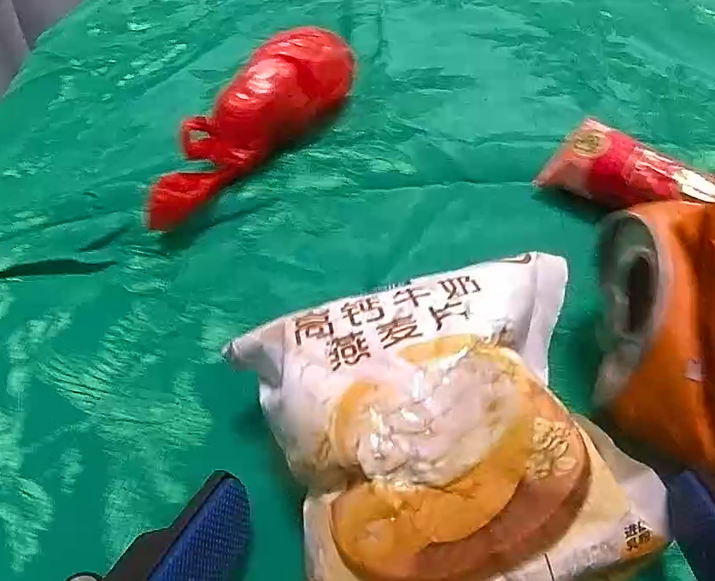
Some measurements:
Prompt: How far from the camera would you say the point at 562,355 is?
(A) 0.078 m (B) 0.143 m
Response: (B) 0.143 m

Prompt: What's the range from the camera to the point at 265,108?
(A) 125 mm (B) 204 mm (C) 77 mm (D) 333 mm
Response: (B) 204 mm

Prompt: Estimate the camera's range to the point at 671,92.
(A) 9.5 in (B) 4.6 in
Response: (A) 9.5 in

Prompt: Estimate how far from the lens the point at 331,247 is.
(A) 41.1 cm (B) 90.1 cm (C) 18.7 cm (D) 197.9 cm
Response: (C) 18.7 cm

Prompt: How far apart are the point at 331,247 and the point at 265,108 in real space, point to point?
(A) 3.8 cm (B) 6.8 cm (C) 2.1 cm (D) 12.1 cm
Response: (B) 6.8 cm

